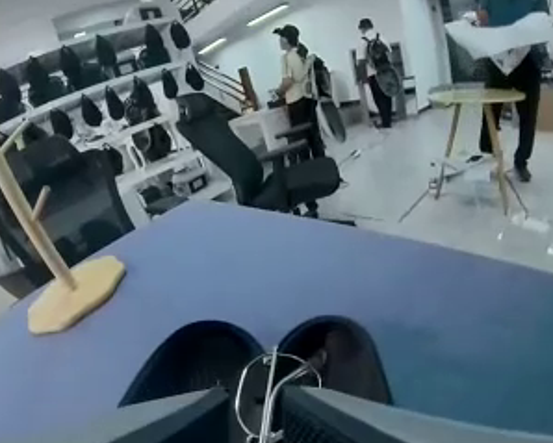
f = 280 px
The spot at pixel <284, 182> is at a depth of one hundred thirty-nine centimetres.
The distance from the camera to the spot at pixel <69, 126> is one hundred seventy-seven centimetres.
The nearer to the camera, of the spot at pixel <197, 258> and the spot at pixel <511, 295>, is the spot at pixel <511, 295>.
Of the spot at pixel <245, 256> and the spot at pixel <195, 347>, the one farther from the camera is the spot at pixel <245, 256>.
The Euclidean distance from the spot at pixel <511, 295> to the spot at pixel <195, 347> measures twenty-five centimetres.
